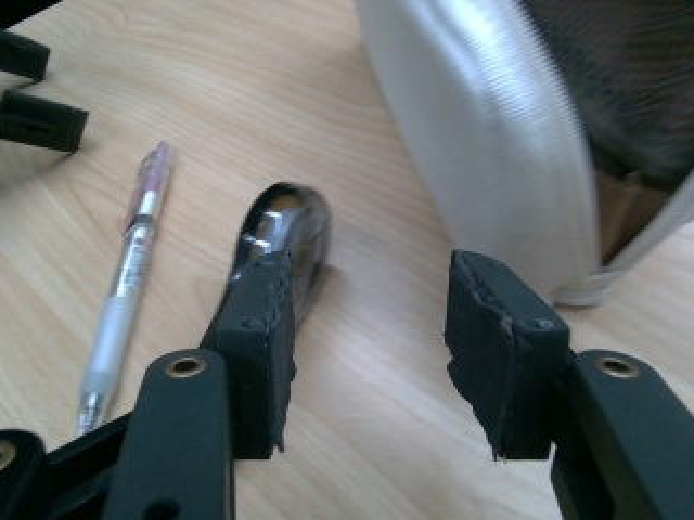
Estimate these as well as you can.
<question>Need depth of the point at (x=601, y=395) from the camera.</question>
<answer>6.3 cm</answer>
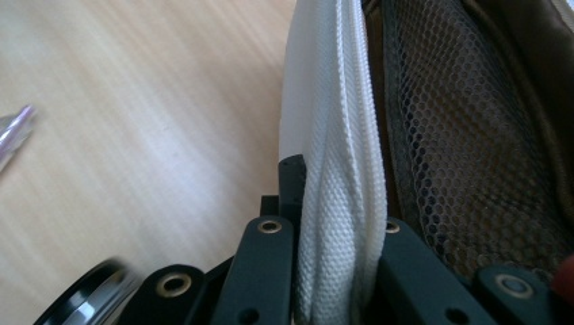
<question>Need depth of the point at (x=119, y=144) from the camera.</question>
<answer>17.1 cm</answer>
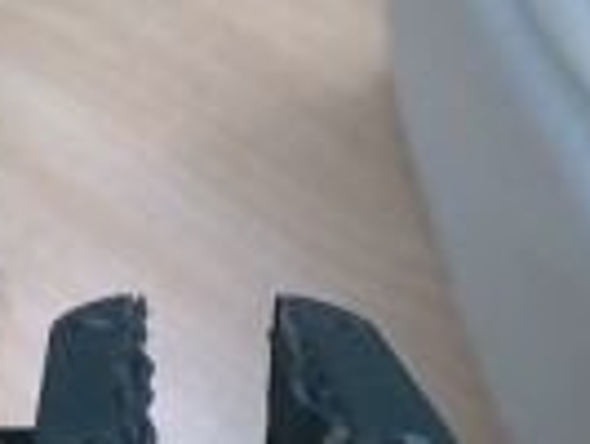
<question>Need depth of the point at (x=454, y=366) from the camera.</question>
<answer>22.8 cm</answer>
